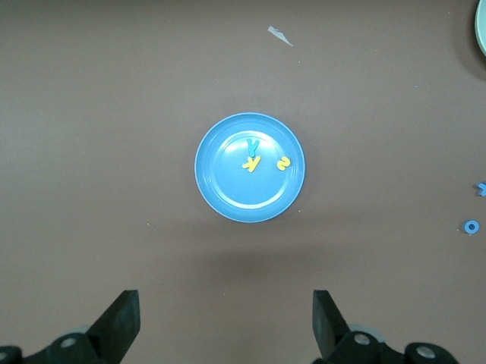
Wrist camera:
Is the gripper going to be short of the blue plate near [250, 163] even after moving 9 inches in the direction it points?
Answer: Yes.
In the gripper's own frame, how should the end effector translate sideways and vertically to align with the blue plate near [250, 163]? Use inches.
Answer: To line the gripper up with the blue plate near [250, 163] in its own frame, it should move 0.8 inches right and 2.7 inches up.
